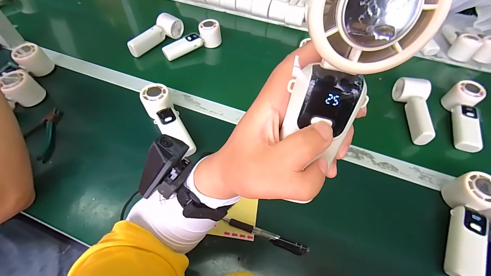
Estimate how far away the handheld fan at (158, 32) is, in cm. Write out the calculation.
Edge pixels: (127, 46), (181, 20)
Real size across the line of sight: about 16.4 cm
Size in the image = sqrt((181 - 127)^2 + (46 - 20)^2) = 60 px
Focal length: about 230 px
Distance from the camera = focal length * real size / size in the image = 230 * 16.4 / 60 = 62.9 cm
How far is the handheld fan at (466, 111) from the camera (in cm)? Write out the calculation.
Edge pixels: (466, 80), (461, 150)
Real size across the line of sight: about 15.0 cm
Size in the image = sqrt((466 - 461)^2 + (150 - 80)^2) = 70 px
Distance from the camera = focal length * real size / size in the image = 230 * 15.0 / 70 = 49.3 cm
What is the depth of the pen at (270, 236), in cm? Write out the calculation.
Edge pixels: (222, 219), (307, 252)
Real size across the line of sight: about 13.9 cm
Size in the image = sqrt((307 - 222)^2 + (252 - 219)^2) = 91 px
Distance from the camera = focal length * real size / size in the image = 230 * 13.9 / 91 = 35.1 cm
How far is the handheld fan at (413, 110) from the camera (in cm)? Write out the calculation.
Edge pixels: (410, 77), (416, 144)
Real size across the line of sight: about 14.6 cm
Size in the image = sqrt((416 - 410)^2 + (144 - 77)^2) = 67 px
Distance from the camera = focal length * real size / size in the image = 230 * 14.6 / 67 = 50.1 cm
